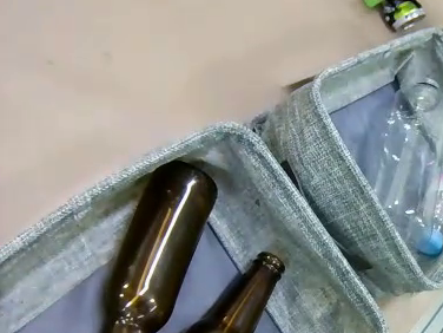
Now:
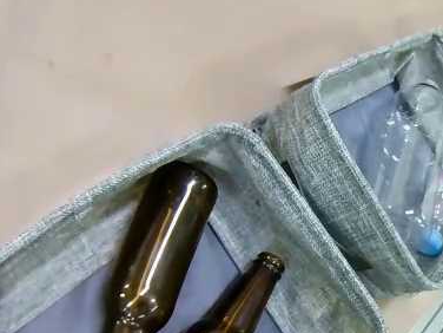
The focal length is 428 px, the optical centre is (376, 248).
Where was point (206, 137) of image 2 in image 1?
[206, 137]
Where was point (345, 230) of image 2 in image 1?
[345, 230]
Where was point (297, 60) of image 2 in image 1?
[297, 59]
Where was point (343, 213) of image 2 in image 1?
[343, 212]
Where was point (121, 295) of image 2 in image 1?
[121, 295]
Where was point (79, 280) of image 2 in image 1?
[78, 280]
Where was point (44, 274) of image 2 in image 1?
[43, 274]
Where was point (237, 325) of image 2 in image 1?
[237, 325]
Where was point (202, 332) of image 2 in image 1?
[202, 332]
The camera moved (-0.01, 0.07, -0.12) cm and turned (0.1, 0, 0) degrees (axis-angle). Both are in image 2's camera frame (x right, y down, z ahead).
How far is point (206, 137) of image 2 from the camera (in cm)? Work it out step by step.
Same point in image 1: (206, 137)
Lens distortion: too large to triangulate
Estimated depth ≈ 28.5 cm
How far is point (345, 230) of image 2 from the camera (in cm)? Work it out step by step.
Same point in image 1: (345, 230)
Lens distortion: small
Without the rotation = (345, 230) rotated by (-0.1, 0, 0) degrees = (345, 231)
Shift in y = 231 − 230 = 1 px, too small to triangulate
Estimated depth ≈ 37.1 cm
